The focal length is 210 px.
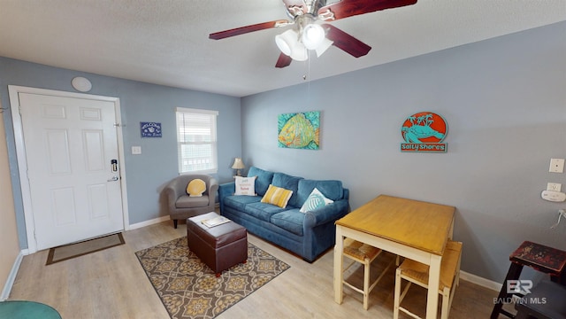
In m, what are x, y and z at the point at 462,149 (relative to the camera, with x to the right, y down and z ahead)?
(1.83, -0.10, 2.14)

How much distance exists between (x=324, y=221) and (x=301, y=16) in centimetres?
206

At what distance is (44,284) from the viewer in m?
2.10

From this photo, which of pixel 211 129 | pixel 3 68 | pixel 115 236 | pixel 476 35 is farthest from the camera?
pixel 211 129

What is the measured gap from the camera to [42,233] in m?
2.72

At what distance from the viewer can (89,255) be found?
2629 millimetres

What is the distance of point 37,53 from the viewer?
2270mm

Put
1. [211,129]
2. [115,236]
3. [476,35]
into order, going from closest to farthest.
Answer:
[476,35]
[115,236]
[211,129]

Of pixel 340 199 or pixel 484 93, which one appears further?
pixel 340 199

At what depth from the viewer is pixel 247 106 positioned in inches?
180

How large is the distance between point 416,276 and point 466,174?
1.25m

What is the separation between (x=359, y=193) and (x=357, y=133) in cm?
83

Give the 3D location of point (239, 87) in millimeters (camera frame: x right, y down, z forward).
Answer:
(-779, -1283, 3750)

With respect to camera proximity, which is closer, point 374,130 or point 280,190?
point 374,130

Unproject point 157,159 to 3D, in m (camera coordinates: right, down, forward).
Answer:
(-2.15, -0.01, 3.62)

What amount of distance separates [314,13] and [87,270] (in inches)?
131

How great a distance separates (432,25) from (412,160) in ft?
4.48

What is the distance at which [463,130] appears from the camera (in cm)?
213

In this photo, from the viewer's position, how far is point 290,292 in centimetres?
204

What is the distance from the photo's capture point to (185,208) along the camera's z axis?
3.39m

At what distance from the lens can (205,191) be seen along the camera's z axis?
3.77 metres

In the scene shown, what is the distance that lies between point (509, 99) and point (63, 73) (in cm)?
499

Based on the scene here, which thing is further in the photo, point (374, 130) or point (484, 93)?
point (374, 130)
